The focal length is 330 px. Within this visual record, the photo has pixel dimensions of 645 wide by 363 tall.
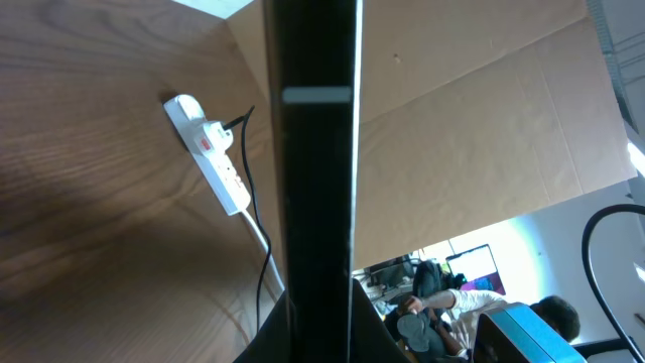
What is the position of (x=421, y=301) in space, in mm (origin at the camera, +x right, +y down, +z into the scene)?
(528, 656, 1788)

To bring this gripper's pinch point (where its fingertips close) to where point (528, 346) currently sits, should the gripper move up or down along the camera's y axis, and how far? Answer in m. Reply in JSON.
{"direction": "down", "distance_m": 0.041}

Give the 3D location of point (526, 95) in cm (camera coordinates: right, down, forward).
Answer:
(49.7, -21.4, 80.2)

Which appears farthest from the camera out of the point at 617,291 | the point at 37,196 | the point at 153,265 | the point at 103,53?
the point at 617,291

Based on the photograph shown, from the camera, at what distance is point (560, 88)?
2.565 ft

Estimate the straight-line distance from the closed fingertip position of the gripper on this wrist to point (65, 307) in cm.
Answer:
29.5

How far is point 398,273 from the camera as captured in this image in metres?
3.40

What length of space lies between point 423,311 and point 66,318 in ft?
5.75

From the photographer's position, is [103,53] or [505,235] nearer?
[103,53]

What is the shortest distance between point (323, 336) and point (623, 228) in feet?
14.39

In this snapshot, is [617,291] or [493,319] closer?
[493,319]

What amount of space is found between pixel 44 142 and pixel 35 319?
0.16 meters

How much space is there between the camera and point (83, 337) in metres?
0.28

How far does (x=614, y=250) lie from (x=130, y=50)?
4410 millimetres

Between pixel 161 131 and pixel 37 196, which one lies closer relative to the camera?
pixel 37 196

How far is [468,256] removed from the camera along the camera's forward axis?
9.240 feet

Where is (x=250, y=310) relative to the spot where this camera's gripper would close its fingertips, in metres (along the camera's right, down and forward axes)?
(-0.114, 0.163, 0.407)

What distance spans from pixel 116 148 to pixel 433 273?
2.00 meters

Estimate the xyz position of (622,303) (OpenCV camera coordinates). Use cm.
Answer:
(316.4, 128.7, 345.6)

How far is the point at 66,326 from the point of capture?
0.891 ft

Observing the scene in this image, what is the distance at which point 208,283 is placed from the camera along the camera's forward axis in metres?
0.44

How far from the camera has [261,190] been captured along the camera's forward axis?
0.69 m

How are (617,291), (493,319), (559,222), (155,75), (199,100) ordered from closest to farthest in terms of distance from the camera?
(493,319) → (155,75) → (199,100) → (559,222) → (617,291)

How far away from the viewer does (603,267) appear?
3388 millimetres

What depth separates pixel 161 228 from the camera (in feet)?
1.33

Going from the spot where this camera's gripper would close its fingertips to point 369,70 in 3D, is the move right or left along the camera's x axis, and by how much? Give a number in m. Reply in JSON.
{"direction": "right", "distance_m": 0.116}

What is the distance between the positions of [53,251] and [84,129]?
144mm
